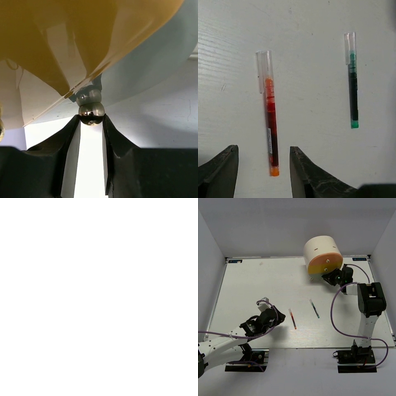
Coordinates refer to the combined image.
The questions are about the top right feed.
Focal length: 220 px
Measured along the approach axis, the fingertips are short of the red pen at [270, 130] by 2.7 in.
The straight-line distance between the gripper tips and the green pen at [353, 85] is 9.0 in.
The arm's lateral step to align the jaws with the red pen at [270, 130] is 0.2 in right.
